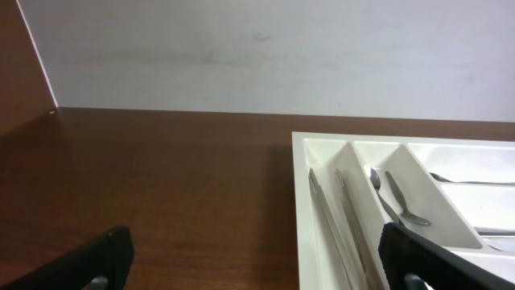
fingers to the utensil located at (412, 217) how far
Roughly is fine. Use a full sentence.
The gap from the gripper tips to the utensil located at (412, 217) is around 310 millimetres.
